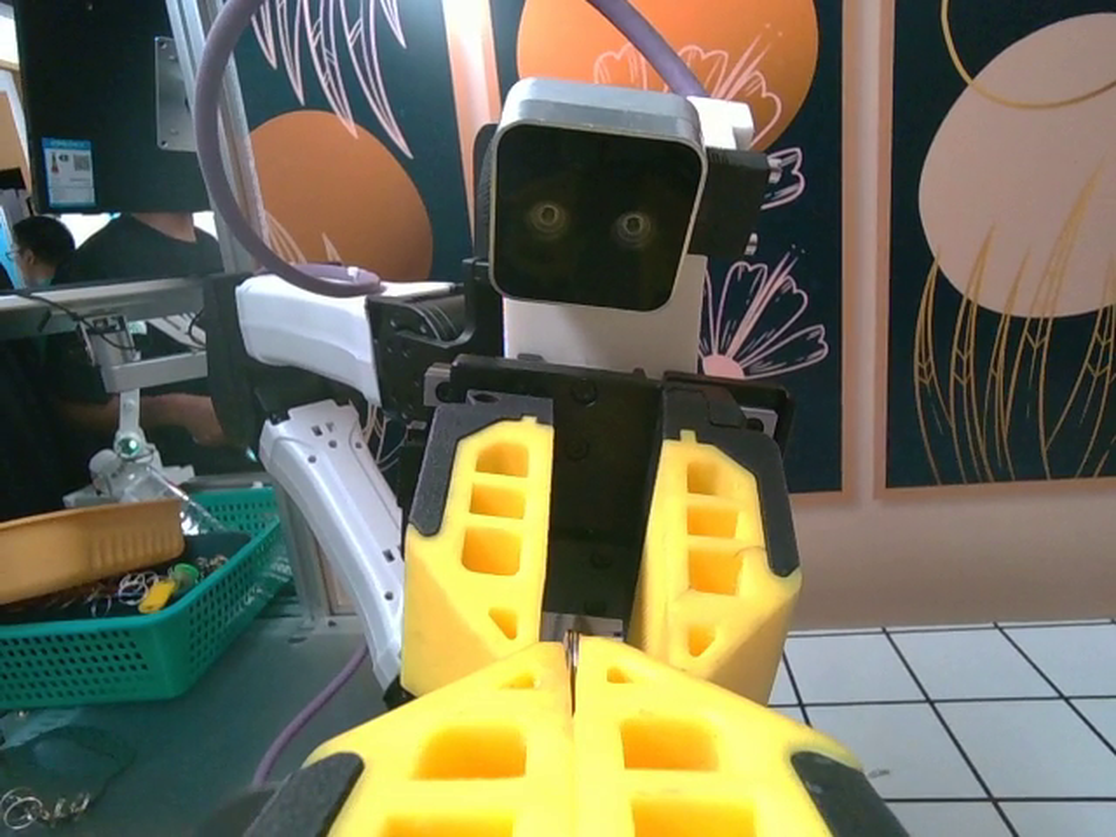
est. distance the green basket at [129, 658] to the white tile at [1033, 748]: 74.3 centimeters
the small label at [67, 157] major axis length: 6.4 centimeters
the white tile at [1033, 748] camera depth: 49.0 centimeters
